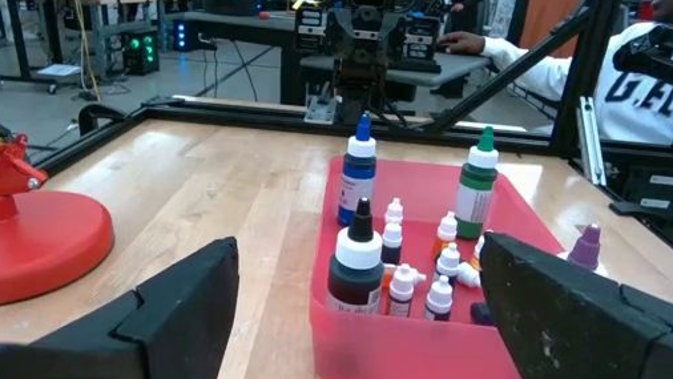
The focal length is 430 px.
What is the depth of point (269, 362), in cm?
29.0
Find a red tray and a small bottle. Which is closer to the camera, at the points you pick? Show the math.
Red tray: pixel (411, 357), depth ≈ 25.7 cm
Small bottle: pixel (479, 173), depth ≈ 42.3 cm
Depths: 25.7 < 42.3
Closer: red tray
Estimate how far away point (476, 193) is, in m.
0.431
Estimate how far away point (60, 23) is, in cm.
336.1
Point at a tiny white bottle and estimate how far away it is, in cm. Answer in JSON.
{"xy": [408, 278], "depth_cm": 31.9}
